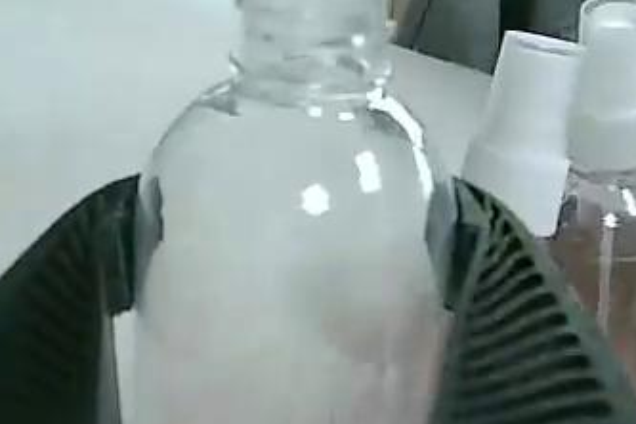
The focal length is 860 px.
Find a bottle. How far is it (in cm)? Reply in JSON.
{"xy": [296, 201], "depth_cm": 11.5}
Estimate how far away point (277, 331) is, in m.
0.117
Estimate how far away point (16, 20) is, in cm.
58.0
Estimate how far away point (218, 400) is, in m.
0.121
